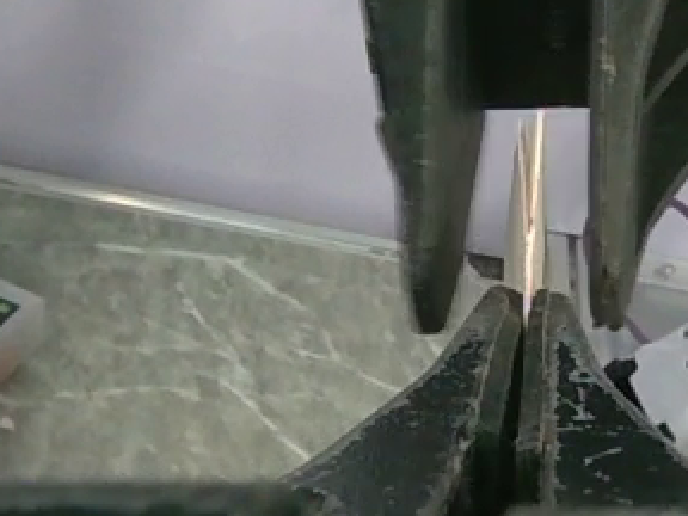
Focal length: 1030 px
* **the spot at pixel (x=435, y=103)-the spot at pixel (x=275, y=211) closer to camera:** The spot at pixel (x=435, y=103)
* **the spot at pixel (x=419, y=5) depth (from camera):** 177 mm
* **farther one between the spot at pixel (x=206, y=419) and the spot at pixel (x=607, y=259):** The spot at pixel (x=206, y=419)
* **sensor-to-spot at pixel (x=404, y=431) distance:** 94 mm
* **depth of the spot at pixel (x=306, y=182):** 862 mm
